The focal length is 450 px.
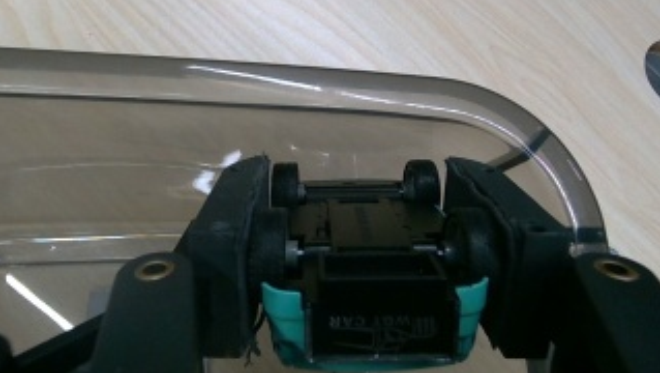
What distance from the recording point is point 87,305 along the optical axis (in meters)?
0.193

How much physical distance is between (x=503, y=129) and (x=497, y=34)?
0.631ft

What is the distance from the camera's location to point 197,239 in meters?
0.071

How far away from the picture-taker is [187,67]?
0.298 ft

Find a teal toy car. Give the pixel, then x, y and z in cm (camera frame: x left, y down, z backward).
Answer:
(367, 270), at (-0.6, 1.3, -7.3)

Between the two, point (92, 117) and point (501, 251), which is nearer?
point (501, 251)

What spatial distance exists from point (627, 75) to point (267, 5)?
0.222 metres

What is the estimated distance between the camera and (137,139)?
211 millimetres

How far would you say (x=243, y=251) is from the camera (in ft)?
0.239

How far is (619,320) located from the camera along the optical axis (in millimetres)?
59

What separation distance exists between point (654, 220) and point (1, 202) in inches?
13.14

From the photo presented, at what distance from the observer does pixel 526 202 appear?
0.287ft

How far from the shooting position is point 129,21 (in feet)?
0.731

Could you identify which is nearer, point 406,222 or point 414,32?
point 406,222

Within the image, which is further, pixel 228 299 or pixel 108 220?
pixel 108 220

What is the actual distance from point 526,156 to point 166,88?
0.078 meters

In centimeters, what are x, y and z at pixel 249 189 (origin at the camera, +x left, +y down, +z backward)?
(1.5, 0.1, -8.6)

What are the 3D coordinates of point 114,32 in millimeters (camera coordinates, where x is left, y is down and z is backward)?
(109, -78, -220)
